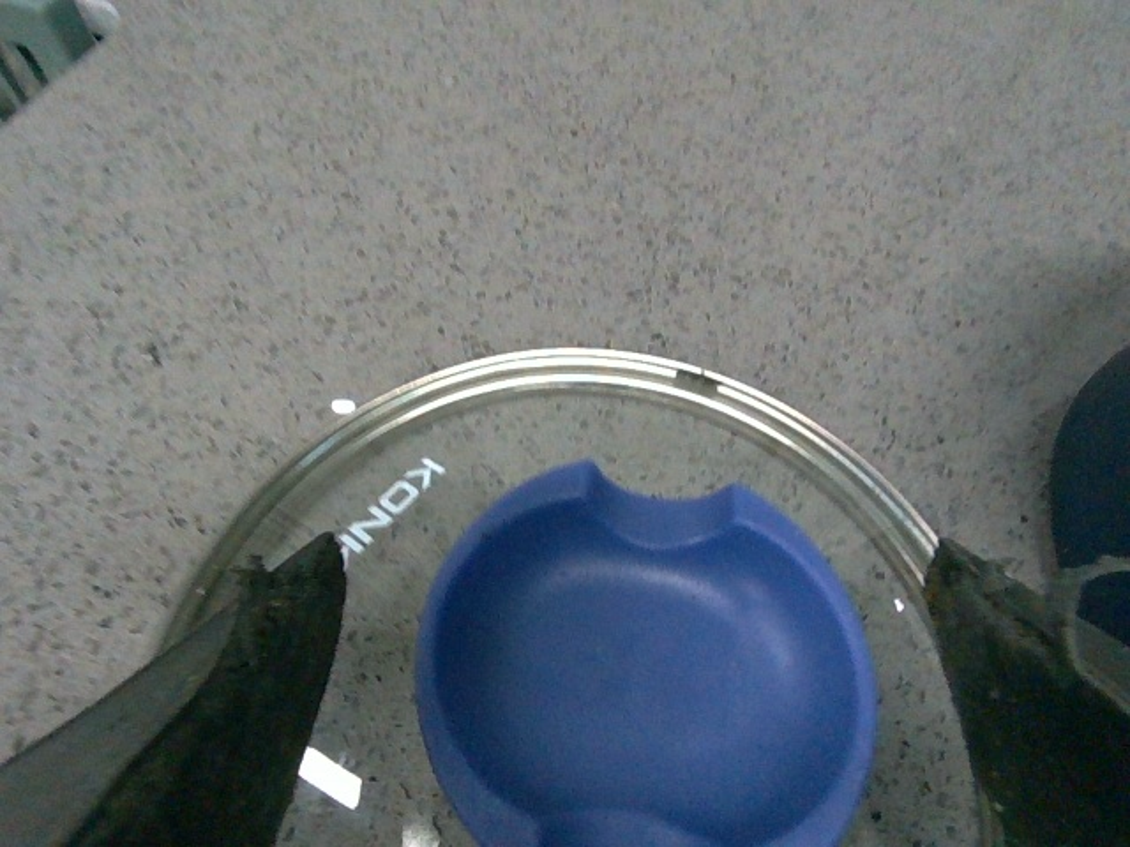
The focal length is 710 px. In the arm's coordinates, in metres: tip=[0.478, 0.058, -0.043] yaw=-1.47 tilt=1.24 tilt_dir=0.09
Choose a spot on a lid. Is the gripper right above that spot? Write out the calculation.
Lid: pixel (421, 459)
Going straight down, the gripper lands at: (635, 562)
Offset right in the picture ≈ -0.040 m
Offset up in the picture ≈ 0.047 m
Picture right, in the arm's axes = (cos(yaw), sin(yaw)) = (cos(-1.47), sin(-1.47)) = (0.101, -0.995)
Picture up, in the arm's axes = (-sin(yaw), cos(yaw)) = (0.995, 0.101)
Move = offset right * picture right + offset up * picture up = -0.040 * (0.101, -0.995) + 0.047 * (0.995, 0.101) = (0.043, 0.045) m
New position = tip + move = (0.478, 0.058) + (0.043, 0.045) = (0.521, 0.103) m
Length of the move = sqrt(0.043^2 + 0.045^2) = 0.062 m
Lined up (within 0.02 m)? 0.062 >= 0.02, so no
